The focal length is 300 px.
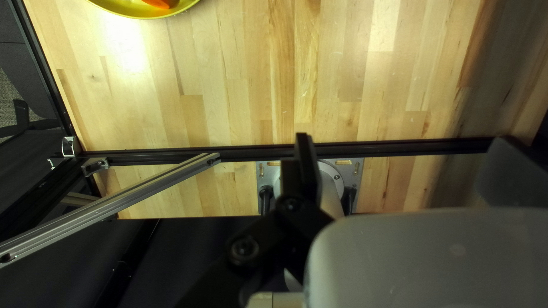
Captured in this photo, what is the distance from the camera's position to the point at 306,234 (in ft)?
0.302

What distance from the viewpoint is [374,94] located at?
468 mm

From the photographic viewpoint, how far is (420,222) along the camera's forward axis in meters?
0.075

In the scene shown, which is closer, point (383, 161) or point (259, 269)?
point (259, 269)

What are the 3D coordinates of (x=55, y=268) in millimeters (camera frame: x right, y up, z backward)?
(-516, -278, -723)

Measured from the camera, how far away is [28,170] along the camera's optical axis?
3.707ft

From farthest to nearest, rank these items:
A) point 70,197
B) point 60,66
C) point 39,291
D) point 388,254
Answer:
point 39,291, point 70,197, point 60,66, point 388,254

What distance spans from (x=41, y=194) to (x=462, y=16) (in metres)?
0.632

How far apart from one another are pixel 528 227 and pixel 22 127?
1877 millimetres

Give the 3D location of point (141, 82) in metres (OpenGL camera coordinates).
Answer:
(-0.197, 0.106, -0.459)

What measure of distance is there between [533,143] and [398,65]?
28.6cm

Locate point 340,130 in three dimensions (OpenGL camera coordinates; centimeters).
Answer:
(11.4, 3.6, -49.9)

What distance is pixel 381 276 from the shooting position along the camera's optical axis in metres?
0.064

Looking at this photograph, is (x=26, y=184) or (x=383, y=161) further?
(x=26, y=184)

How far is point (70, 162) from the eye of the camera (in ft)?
1.619

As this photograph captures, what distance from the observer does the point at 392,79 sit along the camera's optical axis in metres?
0.456

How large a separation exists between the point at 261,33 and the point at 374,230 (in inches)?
15.67

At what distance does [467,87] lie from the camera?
46.2cm

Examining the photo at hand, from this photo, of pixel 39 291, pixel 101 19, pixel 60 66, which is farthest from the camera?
pixel 39 291

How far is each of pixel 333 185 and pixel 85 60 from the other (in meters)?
0.417

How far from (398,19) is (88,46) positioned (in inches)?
17.24

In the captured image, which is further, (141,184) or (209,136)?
(209,136)

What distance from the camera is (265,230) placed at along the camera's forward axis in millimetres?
99
